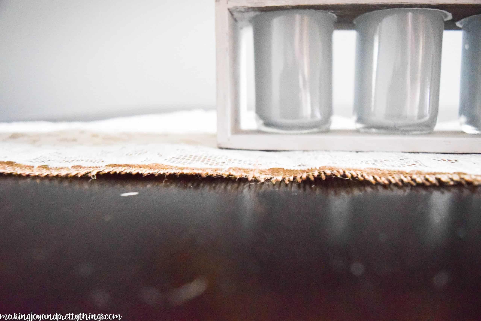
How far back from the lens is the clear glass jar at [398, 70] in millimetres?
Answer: 294 millimeters
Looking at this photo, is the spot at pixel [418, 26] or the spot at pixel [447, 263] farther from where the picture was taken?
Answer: The spot at pixel [418, 26]
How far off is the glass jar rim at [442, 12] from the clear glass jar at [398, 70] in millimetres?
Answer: 50 millimeters
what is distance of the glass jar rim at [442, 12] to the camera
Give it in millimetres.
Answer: 299 millimeters
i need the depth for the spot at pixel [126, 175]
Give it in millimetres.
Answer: 251 millimeters
